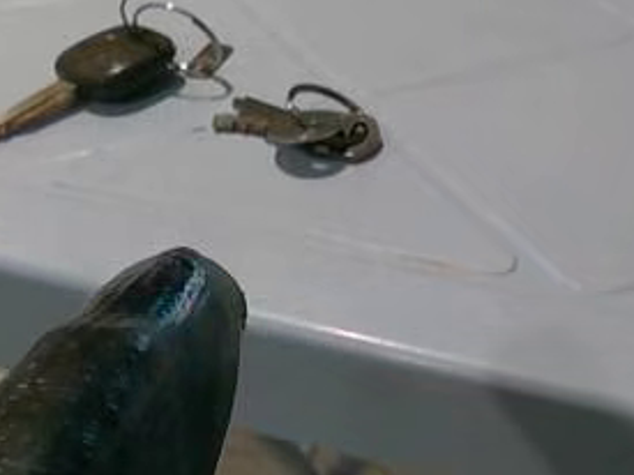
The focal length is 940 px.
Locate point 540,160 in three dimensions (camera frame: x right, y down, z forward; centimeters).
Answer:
(6.2, -2.1, 25.5)

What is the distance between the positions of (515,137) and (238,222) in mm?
83

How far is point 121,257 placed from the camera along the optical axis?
23.5 centimetres

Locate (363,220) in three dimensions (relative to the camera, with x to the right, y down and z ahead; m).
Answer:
(0.012, -0.004, 0.239)

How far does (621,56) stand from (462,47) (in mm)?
53

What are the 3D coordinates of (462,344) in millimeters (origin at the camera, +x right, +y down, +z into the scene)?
(32, 24, 201)

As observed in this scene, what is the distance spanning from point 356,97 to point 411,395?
0.386 ft

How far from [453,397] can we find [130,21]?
0.205m

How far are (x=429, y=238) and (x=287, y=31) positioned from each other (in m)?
0.126

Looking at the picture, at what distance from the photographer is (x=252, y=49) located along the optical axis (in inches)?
12.53

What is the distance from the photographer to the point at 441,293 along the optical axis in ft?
0.704

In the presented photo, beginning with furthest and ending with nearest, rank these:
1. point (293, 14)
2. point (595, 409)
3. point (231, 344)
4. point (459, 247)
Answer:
point (293, 14) > point (459, 247) > point (595, 409) > point (231, 344)

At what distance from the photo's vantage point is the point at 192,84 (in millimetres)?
302

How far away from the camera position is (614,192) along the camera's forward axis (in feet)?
0.787

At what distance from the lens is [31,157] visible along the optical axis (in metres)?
0.275

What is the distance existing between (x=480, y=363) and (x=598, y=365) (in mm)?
25

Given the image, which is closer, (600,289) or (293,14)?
(600,289)

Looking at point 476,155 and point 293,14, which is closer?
point 476,155

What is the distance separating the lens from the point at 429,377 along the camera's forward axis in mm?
196

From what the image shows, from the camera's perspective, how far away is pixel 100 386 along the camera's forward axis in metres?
0.073

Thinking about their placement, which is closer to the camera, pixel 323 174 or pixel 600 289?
pixel 600 289

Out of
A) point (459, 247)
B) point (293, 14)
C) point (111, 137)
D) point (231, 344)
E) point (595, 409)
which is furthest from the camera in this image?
point (293, 14)

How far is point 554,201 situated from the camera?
0.239m
